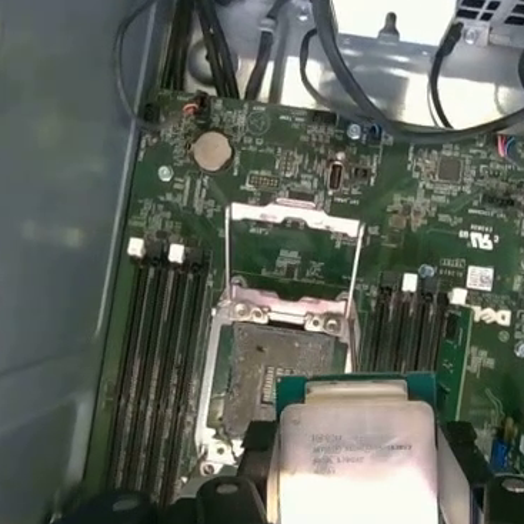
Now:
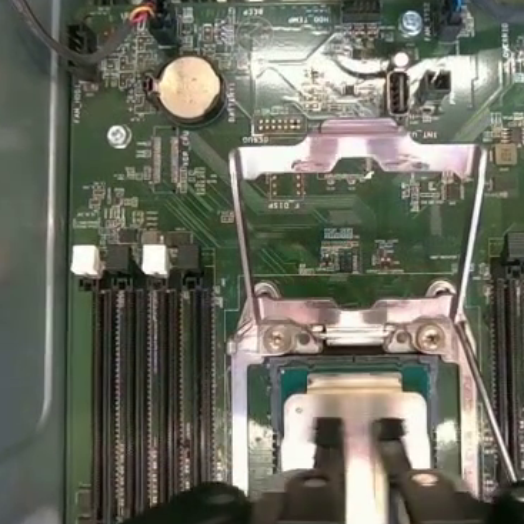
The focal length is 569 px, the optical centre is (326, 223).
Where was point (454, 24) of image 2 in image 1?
[376, 140]
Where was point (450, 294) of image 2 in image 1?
[346, 301]
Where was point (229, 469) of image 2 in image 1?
[200, 385]
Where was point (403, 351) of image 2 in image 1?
[315, 331]
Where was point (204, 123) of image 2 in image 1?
[218, 173]
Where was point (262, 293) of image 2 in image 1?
[236, 282]
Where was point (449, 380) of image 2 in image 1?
[340, 352]
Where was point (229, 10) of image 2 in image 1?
[244, 105]
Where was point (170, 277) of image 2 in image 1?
[183, 264]
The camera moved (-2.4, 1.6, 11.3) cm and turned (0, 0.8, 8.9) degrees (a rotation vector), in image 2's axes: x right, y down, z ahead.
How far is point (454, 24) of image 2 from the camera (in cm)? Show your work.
Match in image 1: (376, 140)
Lens distortion: small
Without the rotation = (376, 140) rotated by (0, -0.8, -8.9) degrees = (355, 134)
Parallax in y = 134 - 24 = 110 px
Pixels from centre = 134 - 223 = -89 px
Depth = (focal length · move down - pixels from centre · move ahead) / parallax = (569 · 1.6 - (-89) · 11.3) / 110 = (910.4 - (-1005.7)) / 110 = 1916.1 / 110 = 17.4 cm
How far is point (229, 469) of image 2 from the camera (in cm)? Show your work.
Match in image 1: (200, 385)
Lens distortion: small
Without the rotation = (200, 385) rotated by (0, -0.8, -8.9) degrees = (218, 404)
Parallax in y = 404 - 469 = -65 px
Pixels from centre = 404 - 223 = 181 px
Depth = (focal length · move down - pixels from centre · move ahead) / parallax = (569 · 1.6 - 181 · 11.3) / (-65) = (910.4 - 2045.3) / (-65) = -1134.9 / (-65) = 17.5 cm
